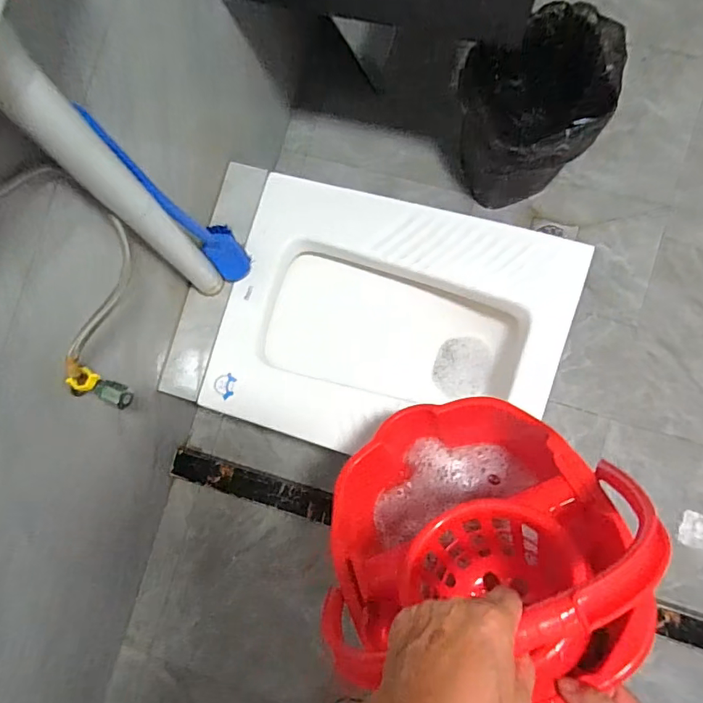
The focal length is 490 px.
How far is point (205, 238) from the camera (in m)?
0.682
